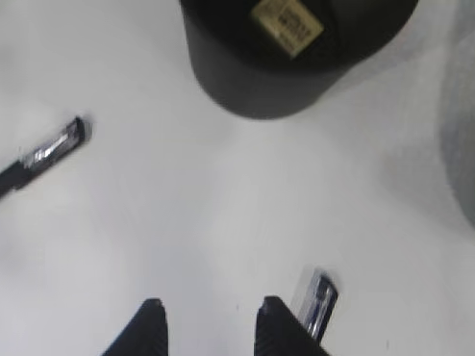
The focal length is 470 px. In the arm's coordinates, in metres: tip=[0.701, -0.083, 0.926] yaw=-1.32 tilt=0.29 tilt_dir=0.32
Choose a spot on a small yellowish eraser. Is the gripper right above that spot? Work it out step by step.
Small yellowish eraser: at (287, 23)
Spot straight below the gripper: (210, 227)
Gap right in the picture ≈ 0.038 m
Gap up in the picture ≈ 0.103 m
Picture right, in the arm's axes = (cos(yaw), sin(yaw)) = (cos(-1.32), sin(-1.32)) = (0.248, -0.969)
Picture up, in the arm's axes = (-sin(yaw), cos(yaw)) = (0.969, 0.248)
Move = gap right · picture right + gap up · picture up = 0.038 · (0.248, -0.969) + 0.103 · (0.969, 0.248) = (0.109, -0.011) m
New position = tip + move = (0.701, -0.083) + (0.109, -0.011) = (0.810, -0.094) m
Length of the move = √(0.109² + (-0.011)²) = 0.110 m
Lined up (within 0.02 m)? 0.110 ≥ 0.02, so no
